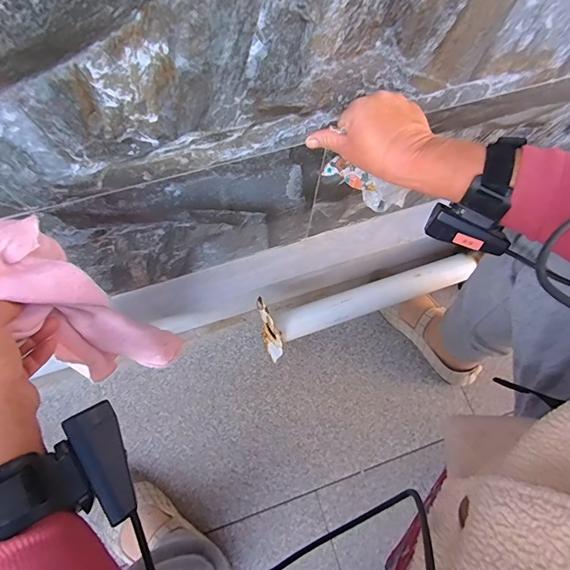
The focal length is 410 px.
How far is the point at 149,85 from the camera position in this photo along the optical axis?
0.290 metres

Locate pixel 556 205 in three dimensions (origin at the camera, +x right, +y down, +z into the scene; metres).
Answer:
(0.206, -0.061, 0.305)

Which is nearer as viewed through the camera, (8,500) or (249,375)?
(8,500)

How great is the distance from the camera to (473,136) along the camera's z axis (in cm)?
53.6

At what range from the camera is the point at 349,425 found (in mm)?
729

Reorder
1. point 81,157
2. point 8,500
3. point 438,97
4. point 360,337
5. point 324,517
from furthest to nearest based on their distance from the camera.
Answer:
point 360,337 > point 324,517 > point 438,97 > point 81,157 > point 8,500

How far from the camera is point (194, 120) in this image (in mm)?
338

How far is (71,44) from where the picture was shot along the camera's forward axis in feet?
0.798

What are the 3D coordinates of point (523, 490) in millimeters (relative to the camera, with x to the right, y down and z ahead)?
(124, 106, 221)

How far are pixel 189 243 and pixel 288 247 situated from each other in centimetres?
18.1

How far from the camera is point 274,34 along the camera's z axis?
0.925 feet

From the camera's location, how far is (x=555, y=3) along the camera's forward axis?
344 millimetres

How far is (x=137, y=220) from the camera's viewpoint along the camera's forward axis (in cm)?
46.0

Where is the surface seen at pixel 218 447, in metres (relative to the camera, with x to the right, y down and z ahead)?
(-0.112, 0.271, 0.709)

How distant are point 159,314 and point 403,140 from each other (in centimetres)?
47.8

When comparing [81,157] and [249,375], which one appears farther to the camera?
[249,375]

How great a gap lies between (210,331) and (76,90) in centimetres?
53.7

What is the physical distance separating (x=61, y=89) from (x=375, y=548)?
74.3 centimetres

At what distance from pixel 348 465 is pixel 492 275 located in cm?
42.1

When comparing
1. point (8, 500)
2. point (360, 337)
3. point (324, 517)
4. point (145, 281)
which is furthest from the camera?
point (360, 337)

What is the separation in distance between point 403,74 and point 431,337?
0.461 metres

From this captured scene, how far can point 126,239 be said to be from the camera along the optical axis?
1.617ft

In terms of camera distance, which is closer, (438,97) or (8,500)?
(8,500)
